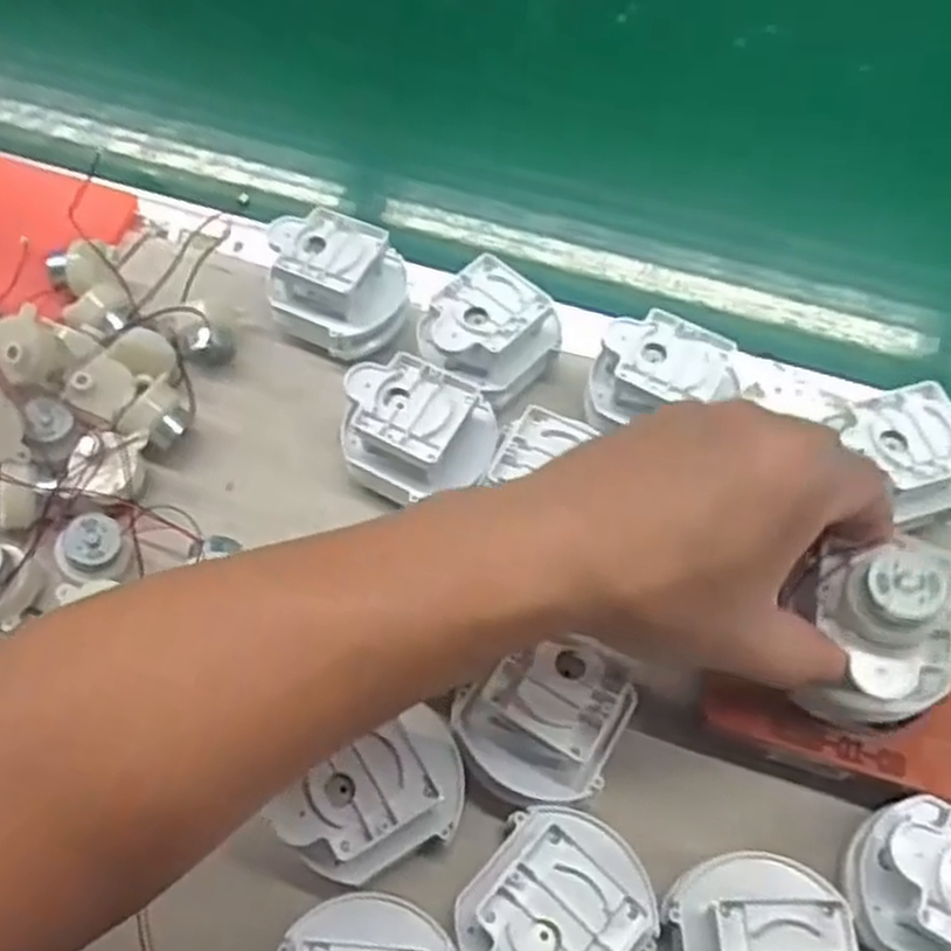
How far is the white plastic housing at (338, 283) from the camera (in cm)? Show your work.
Opposite edges: (338, 212), (338, 359)
Actual size: about 7.5 cm
Size in the image = 359 - 212 = 147 px
Focal length: about 880 px
Depth = focal length * actual size / size in the image = 880 * 7.5 / 147 = 44.9 cm
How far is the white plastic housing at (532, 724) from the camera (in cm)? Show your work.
Opposite edges: (450, 712), (634, 711)
Actual size: about 7.1 cm
Size in the image = sqrt((634 - 450)^2 + (712 - 711)^2) = 184 px
Depth = focal length * actual size / size in the image = 880 * 7.1 / 184 = 34.0 cm
